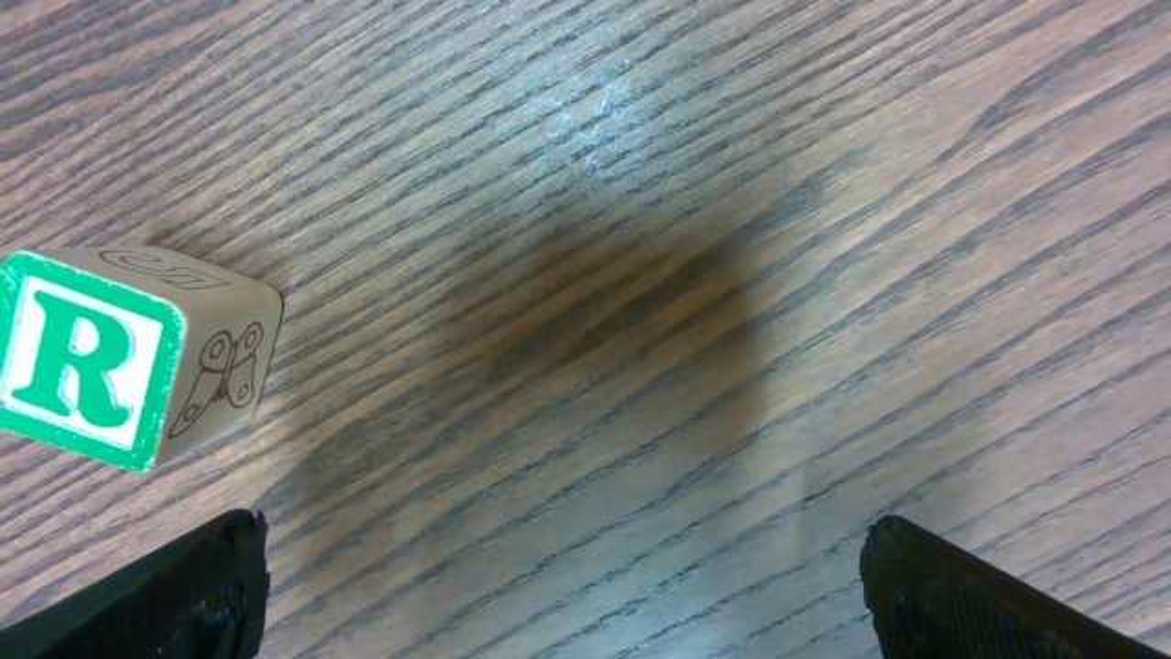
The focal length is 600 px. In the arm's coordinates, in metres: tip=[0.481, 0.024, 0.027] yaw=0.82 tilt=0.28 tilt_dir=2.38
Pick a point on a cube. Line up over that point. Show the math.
Cube: pixel (136, 328)
Going straight down, the gripper lands at: (579, 471)
Offset right in the image ≈ -0.069 m
Offset up in the image ≈ 0.034 m
Image right, in the arm's axes = (cos(yaw), sin(yaw)) = (cos(0.82), sin(0.82)) = (0.682, 0.731)
Image up, in the arm's axes = (-sin(yaw), cos(yaw)) = (-0.731, 0.682)
Move = offset right × image right + offset up × image up = -0.069 × (0.682, 0.731) + 0.034 × (-0.731, 0.682) = (-0.072, -0.027) m
New position = tip + move = (0.481, 0.024) + (-0.072, -0.027) = (0.409, -0.003) m
Length of the move = √((-0.072)² + (-0.027)²) = 0.077 m
Lined up before the move (within 0.02 m)? 0.077 ≥ 0.02, so no
